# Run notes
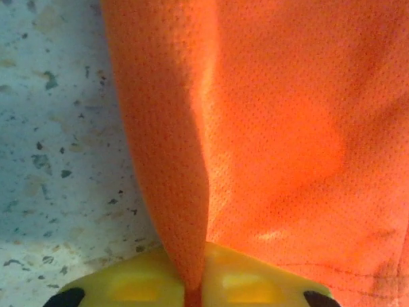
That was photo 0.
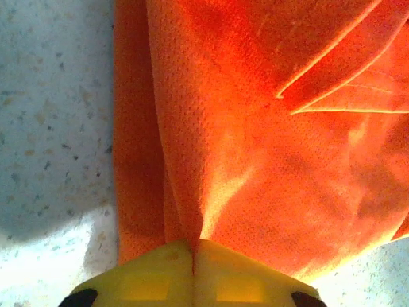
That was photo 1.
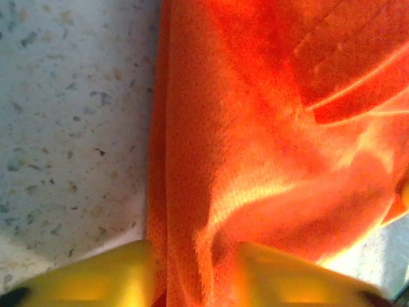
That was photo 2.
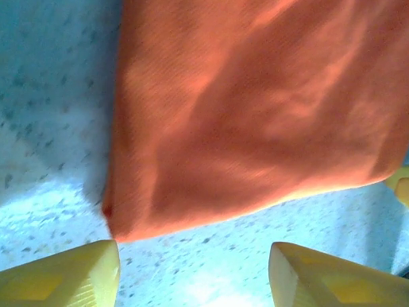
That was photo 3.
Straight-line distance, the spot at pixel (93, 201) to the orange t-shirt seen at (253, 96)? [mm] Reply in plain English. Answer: 80 mm
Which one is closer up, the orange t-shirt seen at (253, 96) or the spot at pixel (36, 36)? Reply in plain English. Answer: Closer: the spot at pixel (36, 36)
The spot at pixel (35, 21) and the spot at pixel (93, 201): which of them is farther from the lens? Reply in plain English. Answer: the spot at pixel (93, 201)
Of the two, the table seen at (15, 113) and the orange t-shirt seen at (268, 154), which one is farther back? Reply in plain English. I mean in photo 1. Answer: It's the orange t-shirt.
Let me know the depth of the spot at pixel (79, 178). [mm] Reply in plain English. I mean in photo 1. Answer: That's 97 mm.
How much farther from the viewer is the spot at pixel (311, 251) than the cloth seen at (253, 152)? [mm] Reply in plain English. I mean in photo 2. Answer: Estimated 43 mm.
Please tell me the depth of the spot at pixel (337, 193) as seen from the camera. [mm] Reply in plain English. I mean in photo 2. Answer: 153 mm.
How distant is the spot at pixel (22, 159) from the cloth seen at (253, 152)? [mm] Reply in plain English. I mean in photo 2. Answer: Straight line: 65 mm.
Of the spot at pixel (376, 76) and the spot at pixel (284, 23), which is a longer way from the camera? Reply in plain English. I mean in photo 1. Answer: The more distant is the spot at pixel (376, 76).
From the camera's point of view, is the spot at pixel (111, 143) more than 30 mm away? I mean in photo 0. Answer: Yep
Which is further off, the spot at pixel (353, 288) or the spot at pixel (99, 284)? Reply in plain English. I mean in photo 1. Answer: I'd go with the spot at pixel (353, 288).
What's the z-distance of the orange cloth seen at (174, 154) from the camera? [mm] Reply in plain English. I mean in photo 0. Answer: 68 mm or so.
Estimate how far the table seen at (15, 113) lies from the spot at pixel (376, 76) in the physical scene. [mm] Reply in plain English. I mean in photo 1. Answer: Looks like 150 mm.
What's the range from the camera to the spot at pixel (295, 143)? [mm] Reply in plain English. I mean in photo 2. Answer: It's 118 mm away.
